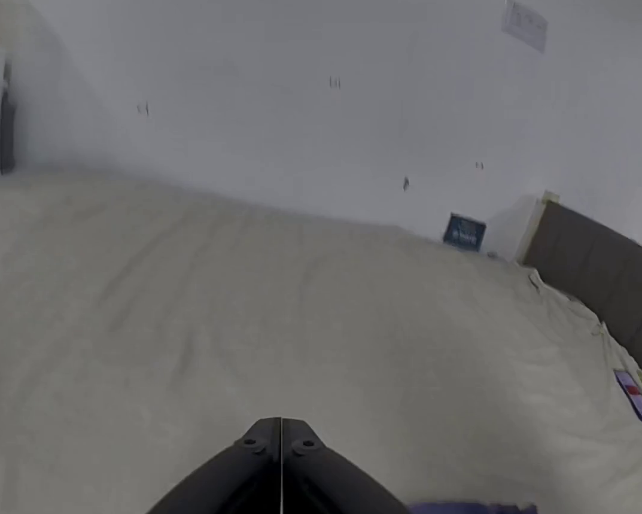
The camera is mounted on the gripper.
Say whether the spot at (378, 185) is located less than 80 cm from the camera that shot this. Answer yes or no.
No.

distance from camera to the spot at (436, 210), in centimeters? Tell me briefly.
125.4 cm from the camera.

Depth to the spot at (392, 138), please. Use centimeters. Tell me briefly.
Maybe 114.2 cm.

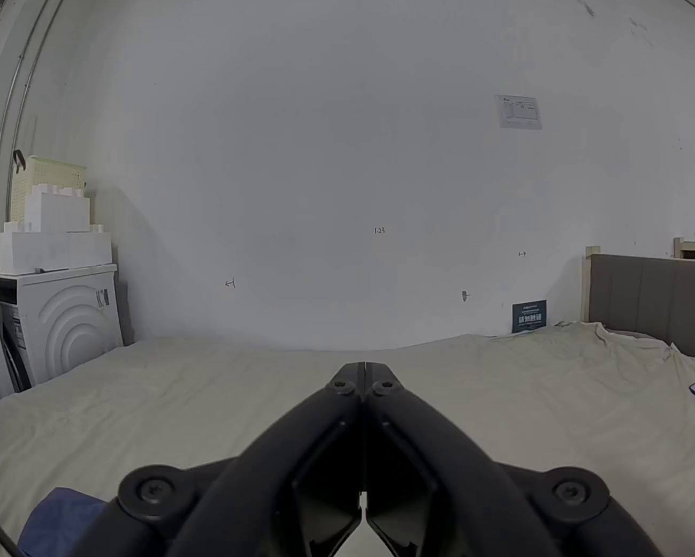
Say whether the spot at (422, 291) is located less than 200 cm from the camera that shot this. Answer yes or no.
Yes.

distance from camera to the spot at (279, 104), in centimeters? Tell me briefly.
113.9 cm from the camera.

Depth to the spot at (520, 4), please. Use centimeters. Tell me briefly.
Maybe 95.5 cm.

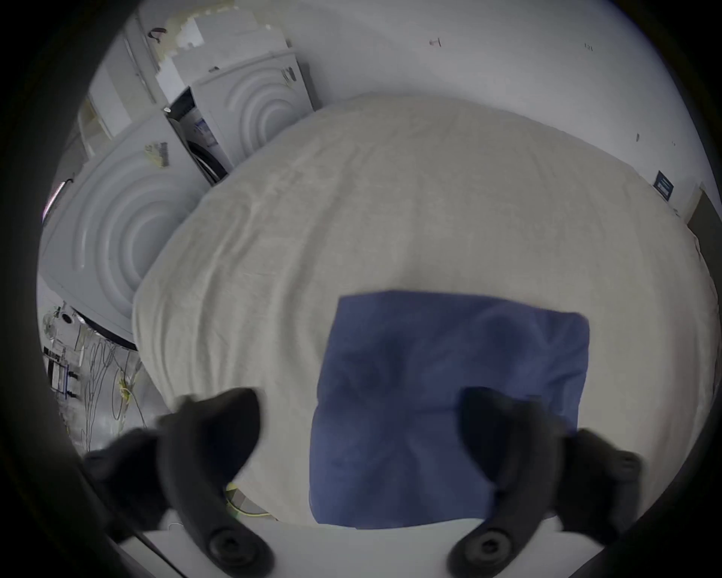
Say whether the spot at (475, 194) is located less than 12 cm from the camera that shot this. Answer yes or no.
No.

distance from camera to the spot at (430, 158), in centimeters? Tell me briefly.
31.5 cm from the camera.

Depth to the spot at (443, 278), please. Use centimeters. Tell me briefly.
Maybe 20.9 cm.

